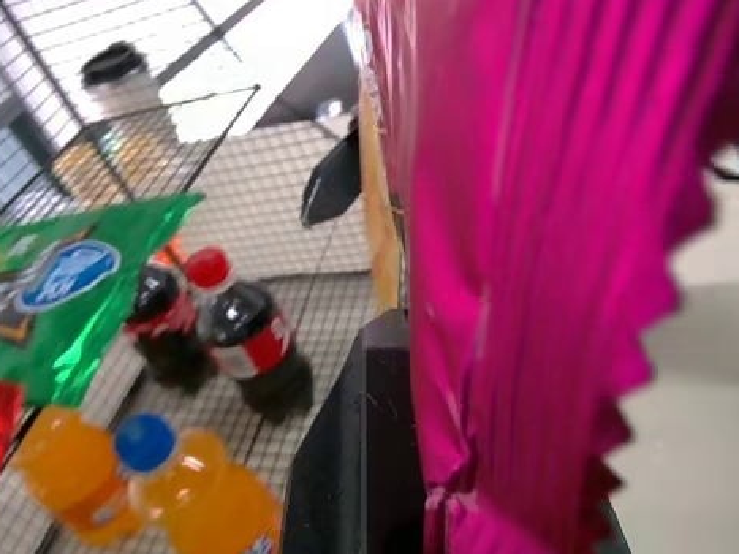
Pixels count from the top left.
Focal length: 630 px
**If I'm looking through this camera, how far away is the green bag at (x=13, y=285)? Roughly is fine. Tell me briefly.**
The camera is 31 cm from the green bag at (x=13, y=285).

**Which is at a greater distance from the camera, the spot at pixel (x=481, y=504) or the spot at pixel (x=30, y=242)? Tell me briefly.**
That would be the spot at pixel (x=30, y=242).

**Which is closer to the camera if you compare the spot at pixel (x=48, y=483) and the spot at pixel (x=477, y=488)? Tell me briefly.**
The spot at pixel (x=477, y=488) is the nearer one.

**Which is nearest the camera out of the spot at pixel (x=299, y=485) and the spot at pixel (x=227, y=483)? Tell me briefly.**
The spot at pixel (x=299, y=485), I think.

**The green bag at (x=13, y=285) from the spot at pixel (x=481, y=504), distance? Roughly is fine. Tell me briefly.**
32 cm

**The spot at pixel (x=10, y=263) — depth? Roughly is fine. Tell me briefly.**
The depth is 34 cm.

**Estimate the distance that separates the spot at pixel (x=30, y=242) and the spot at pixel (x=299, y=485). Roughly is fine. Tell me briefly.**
Looks like 34 cm.

